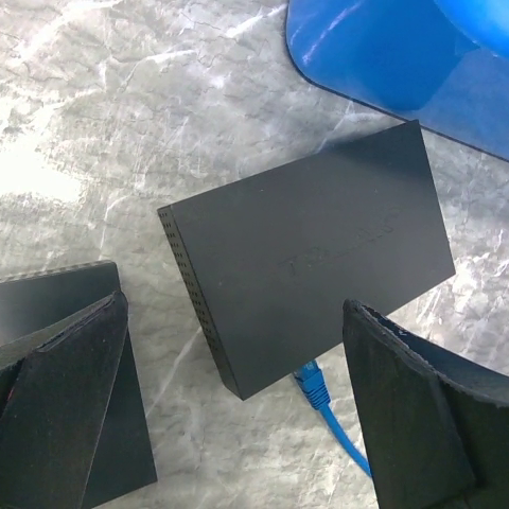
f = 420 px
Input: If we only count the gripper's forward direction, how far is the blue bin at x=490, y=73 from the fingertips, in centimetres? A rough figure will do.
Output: 9 centimetres
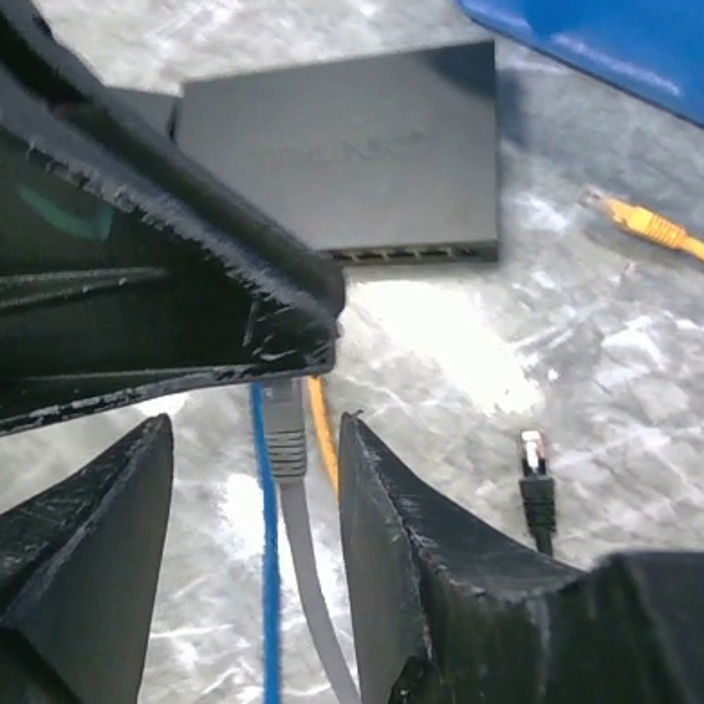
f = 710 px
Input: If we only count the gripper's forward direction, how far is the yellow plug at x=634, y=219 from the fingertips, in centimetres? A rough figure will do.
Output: 14 centimetres
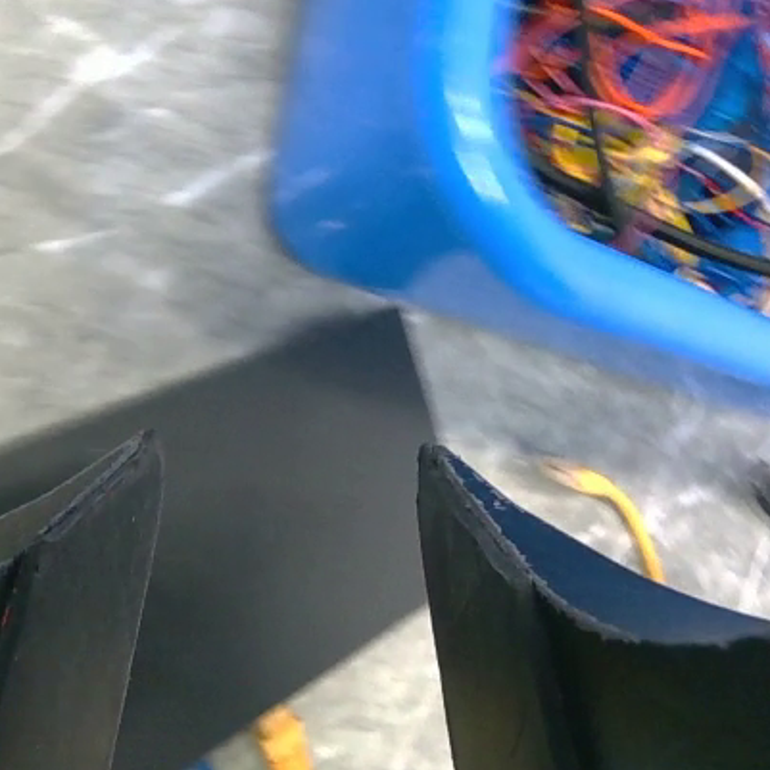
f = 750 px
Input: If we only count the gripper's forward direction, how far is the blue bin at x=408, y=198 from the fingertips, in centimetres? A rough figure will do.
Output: 6 centimetres
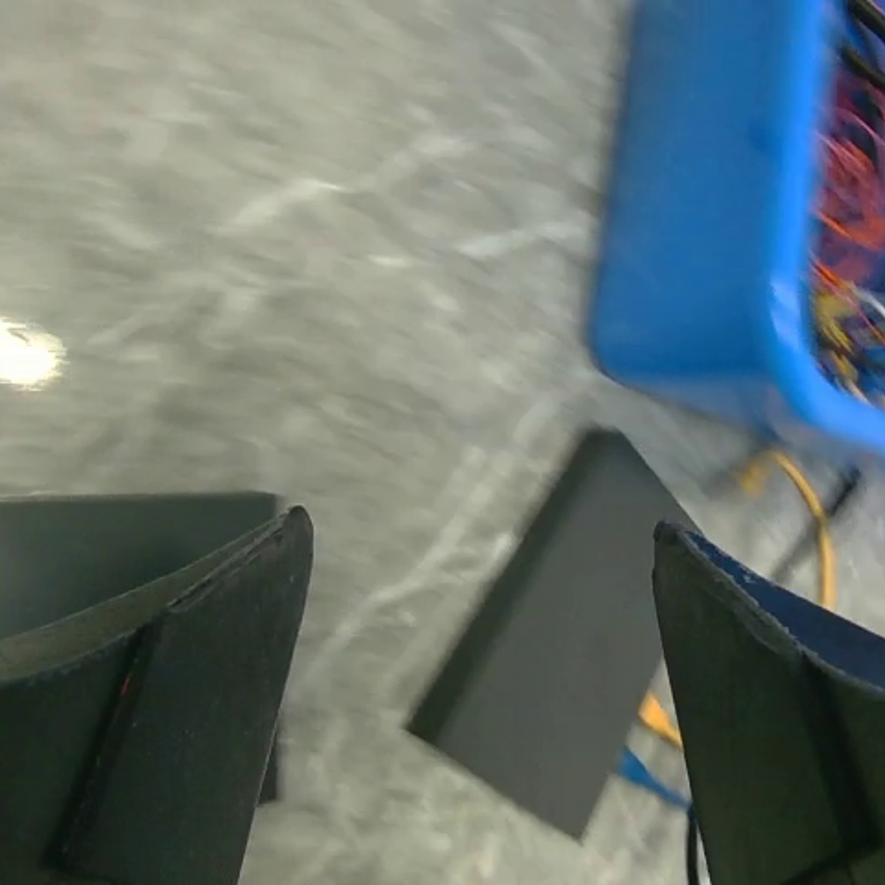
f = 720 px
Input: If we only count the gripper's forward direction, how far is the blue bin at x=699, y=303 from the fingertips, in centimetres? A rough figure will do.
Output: 14 centimetres
